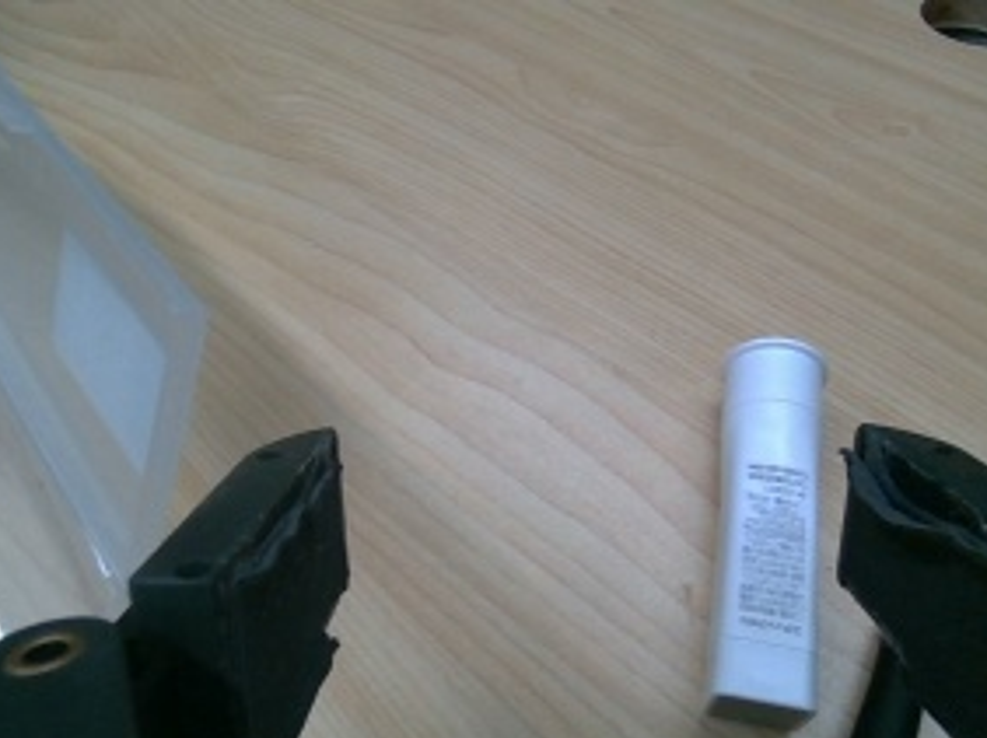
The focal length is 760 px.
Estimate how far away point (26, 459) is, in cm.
20.7
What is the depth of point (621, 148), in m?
0.278
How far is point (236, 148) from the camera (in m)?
0.287
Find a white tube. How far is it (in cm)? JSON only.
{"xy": [768, 526], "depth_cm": 16.4}
